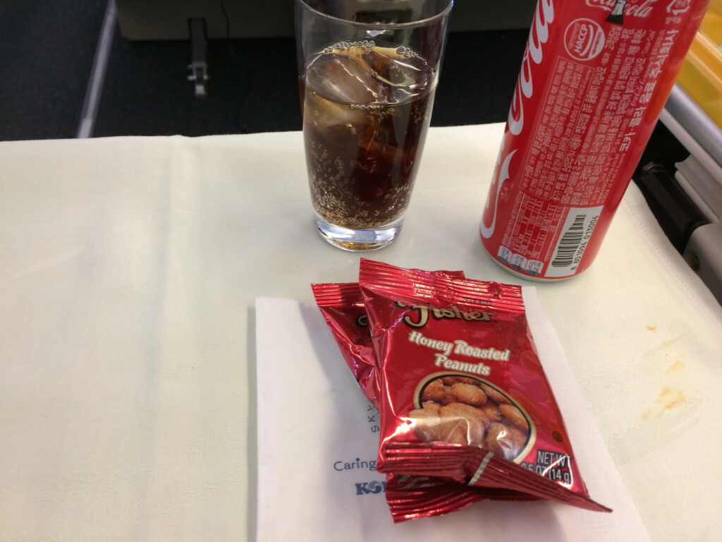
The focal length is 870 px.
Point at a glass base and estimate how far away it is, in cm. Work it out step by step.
Position in the image: (358, 236)
Endpoints: (319, 232), (395, 237)
Size in pixels = sqrt((395 - 319)^2 + (237 - 232)^2) = 76 px
Actual size: about 3.3 cm
Depth = focal length * actual size / size in pixels = 870 * 3.3 / 76 = 37.8 cm
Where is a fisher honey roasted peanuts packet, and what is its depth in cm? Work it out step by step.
Position in the image: (464, 387)
Endpoints: (365, 260), (589, 509)
Size in pixels = sqrt((589 - 365)^2 + (509 - 260)^2) = 335 px
Actual size: about 11.3 cm
Depth = focal length * actual size / size in pixels = 870 * 11.3 / 335 = 29.3 cm
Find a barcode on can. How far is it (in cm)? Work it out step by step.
Position in the image: (572, 241)
Endpoints: (554, 276), (591, 207)
Size in pixels = sqrt((591 - 554)^2 + (276 - 207)^2) = 78 px
Actual size: about 3.1 cm
Depth = focal length * actual size / size in pixels = 870 * 3.1 / 78 = 34.6 cm
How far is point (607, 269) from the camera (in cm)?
37.2
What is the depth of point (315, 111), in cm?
34.1
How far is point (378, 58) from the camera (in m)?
0.341
